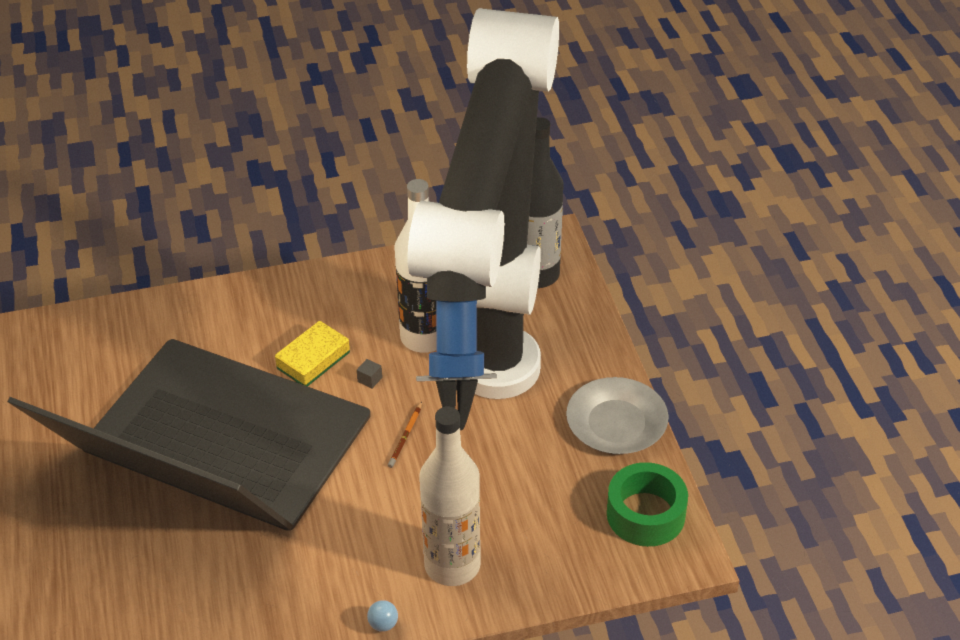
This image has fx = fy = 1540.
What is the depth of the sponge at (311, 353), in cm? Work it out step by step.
Physical span: about 10.4 cm
Opposite edges: (286, 374), (338, 332)
Apparent span = sqrt((338 - 286)^2 + (374 - 332)^2) = 67 px
Depth = focal length * physical span / apparent span = 1540 * 10.4 / 67 = 239.0 cm
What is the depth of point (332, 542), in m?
2.105
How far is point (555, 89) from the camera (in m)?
3.818
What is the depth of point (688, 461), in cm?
297.7
